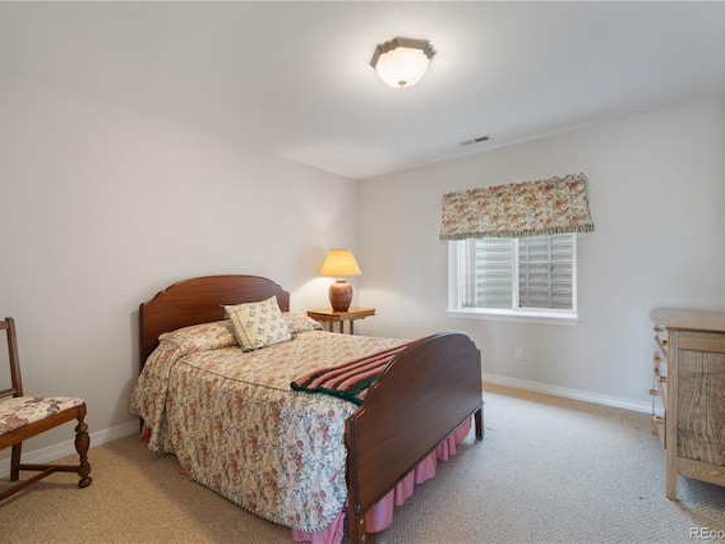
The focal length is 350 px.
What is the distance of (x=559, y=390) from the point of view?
124 inches

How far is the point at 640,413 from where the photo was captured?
2737 millimetres

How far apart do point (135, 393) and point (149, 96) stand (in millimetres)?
2070

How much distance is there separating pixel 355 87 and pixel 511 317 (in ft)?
8.16

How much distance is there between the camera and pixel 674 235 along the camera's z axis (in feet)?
8.63

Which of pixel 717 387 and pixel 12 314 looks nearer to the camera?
pixel 717 387

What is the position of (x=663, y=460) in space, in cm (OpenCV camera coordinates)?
(181, 113, 209)

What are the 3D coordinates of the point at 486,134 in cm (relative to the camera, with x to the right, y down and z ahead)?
(111, -122, 311)

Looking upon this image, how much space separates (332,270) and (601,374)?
2647 millimetres

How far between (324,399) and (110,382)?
1917 millimetres

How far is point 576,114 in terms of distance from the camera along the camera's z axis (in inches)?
107

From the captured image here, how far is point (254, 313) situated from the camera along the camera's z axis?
2.68 metres

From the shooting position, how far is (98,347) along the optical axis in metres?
2.43

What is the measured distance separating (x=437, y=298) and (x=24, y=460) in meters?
3.48

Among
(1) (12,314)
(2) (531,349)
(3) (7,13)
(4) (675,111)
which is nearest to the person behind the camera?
(3) (7,13)

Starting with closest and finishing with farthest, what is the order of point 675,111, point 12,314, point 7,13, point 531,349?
point 7,13 < point 12,314 < point 675,111 < point 531,349

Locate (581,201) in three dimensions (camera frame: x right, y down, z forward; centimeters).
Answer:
(186, -60, 294)

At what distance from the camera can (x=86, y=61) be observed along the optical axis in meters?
1.99

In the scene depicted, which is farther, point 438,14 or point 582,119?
point 582,119

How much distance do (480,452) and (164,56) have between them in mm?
3038

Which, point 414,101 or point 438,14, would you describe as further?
point 414,101

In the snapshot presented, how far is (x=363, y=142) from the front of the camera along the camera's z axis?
10.7 ft

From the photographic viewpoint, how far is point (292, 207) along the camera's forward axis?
3.74 m
